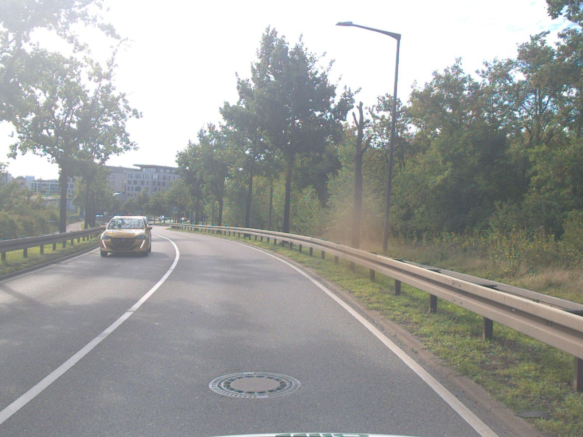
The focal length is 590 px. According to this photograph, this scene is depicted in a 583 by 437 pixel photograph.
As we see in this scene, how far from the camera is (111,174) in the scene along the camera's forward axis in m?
61.5

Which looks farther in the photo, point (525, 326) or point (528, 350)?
point (528, 350)

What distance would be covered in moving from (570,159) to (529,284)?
15376 mm

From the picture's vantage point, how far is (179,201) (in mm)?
76802

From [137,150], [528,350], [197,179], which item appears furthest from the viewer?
[197,179]

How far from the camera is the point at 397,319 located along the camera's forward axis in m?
8.50

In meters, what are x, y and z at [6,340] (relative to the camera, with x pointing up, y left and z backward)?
(-1.44, 3.53, -7.30)

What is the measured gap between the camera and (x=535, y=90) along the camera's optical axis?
103 ft

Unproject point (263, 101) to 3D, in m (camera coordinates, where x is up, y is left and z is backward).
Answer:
(4.97, 1.24, -26.21)

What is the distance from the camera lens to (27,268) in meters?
16.1

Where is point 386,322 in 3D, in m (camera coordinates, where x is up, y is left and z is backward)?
(-1.41, -1.35, -8.40)

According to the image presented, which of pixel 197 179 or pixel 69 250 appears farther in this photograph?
pixel 197 179

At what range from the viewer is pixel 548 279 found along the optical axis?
43.3 feet

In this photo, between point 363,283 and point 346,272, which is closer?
point 363,283

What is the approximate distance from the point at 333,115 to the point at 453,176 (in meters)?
10.1

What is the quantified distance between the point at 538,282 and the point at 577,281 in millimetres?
846

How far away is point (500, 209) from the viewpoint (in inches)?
1061

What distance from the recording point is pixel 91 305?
10.2m

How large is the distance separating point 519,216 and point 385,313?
2199 centimetres

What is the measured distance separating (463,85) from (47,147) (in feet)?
90.2

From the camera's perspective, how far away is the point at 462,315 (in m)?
8.56

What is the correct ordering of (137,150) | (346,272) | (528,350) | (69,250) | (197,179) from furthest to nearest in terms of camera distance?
(197,179) → (137,150) → (69,250) → (346,272) → (528,350)

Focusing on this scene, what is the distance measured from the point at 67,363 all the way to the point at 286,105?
2357 cm
